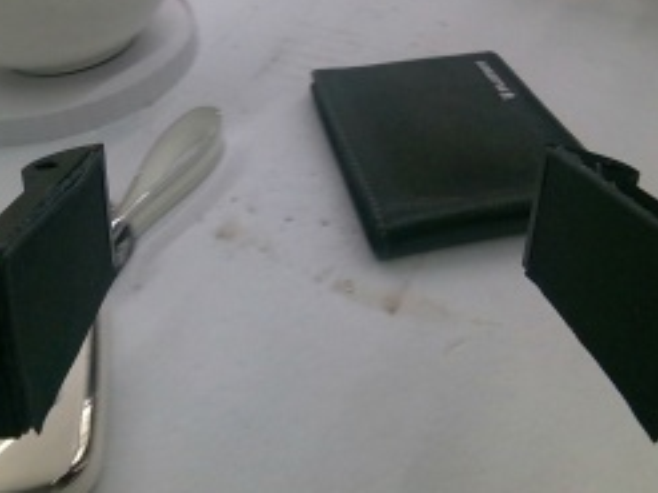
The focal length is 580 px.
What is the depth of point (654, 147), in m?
0.255
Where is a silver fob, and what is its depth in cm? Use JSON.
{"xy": [67, 446], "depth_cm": 15.2}
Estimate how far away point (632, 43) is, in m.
0.322
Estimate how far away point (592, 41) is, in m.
0.326
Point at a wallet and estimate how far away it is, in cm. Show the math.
Pixel: (443, 145)
Edge pixels: (340, 167), (559, 123)
Apparent size = √((559 - 340)² + (167 - 123)²) = 223 px
Real size ≈ 9.7 cm
Distance from the camera = focal length · real size / apparent size = 580 · 9.7 / 223 = 25.2 cm
